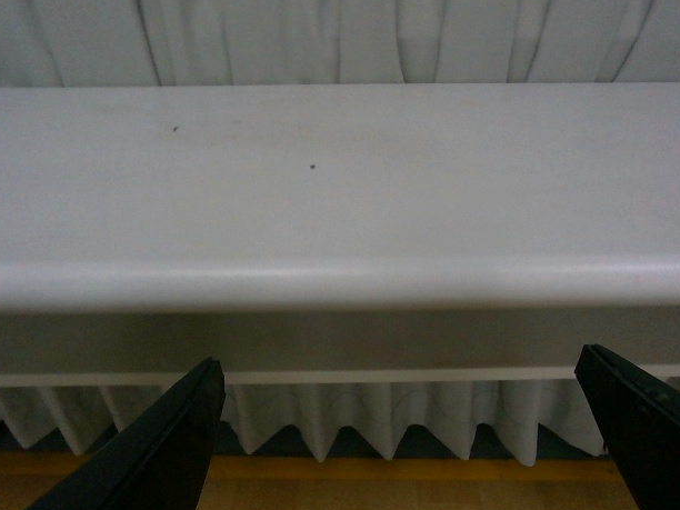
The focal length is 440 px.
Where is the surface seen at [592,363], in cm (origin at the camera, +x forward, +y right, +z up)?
(9.3, 5.4, -2.3)

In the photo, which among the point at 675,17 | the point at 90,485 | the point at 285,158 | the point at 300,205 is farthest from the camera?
the point at 675,17

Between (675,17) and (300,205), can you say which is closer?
(300,205)

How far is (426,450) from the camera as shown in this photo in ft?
2.994

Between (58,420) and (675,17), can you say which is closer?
(675,17)

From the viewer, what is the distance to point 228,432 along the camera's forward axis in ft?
3.060

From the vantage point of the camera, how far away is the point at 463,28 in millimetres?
535

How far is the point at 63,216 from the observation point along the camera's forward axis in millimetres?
318

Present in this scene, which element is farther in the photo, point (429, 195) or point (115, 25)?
point (115, 25)

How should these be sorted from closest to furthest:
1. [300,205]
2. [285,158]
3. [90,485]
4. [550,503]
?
[90,485] → [300,205] → [285,158] → [550,503]

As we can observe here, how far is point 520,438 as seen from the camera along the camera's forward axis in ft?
2.819

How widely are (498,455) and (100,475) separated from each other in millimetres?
986

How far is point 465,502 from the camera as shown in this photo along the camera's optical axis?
2.721ft

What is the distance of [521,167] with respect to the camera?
0.380 meters

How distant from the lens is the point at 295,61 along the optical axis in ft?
1.813

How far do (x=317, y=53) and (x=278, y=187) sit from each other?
0.903ft

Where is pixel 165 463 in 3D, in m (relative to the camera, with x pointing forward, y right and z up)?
(0.074, -0.030, -0.035)

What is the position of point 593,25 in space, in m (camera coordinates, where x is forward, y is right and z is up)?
(0.524, 0.304, 0.276)

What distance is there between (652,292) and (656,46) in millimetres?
461

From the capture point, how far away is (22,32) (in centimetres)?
52.7

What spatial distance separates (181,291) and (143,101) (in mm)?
368

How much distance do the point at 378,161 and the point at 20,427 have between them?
2.985 ft

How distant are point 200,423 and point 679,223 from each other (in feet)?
1.093
